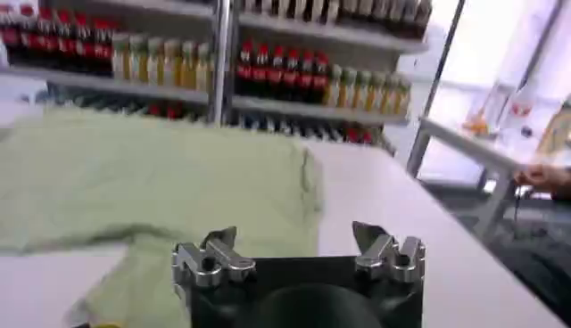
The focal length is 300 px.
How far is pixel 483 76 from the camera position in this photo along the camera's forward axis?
6.964 feet

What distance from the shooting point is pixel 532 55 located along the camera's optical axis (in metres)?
2.05

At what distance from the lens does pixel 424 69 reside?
1841 millimetres

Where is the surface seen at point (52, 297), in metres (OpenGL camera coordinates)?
(-0.169, -0.091, -0.208)

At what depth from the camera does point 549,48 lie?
1.98 meters

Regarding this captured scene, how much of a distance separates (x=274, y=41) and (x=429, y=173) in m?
1.86

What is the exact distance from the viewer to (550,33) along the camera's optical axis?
1.96m

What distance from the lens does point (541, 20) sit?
6.402ft

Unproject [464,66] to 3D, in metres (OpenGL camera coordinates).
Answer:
(1.244, 0.733, -2.078)

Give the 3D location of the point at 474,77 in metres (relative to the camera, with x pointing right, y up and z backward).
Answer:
(1.341, 0.671, -2.121)

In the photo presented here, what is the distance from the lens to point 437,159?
2.42m

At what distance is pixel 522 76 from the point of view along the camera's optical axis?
6.964 feet

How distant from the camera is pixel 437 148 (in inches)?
94.47
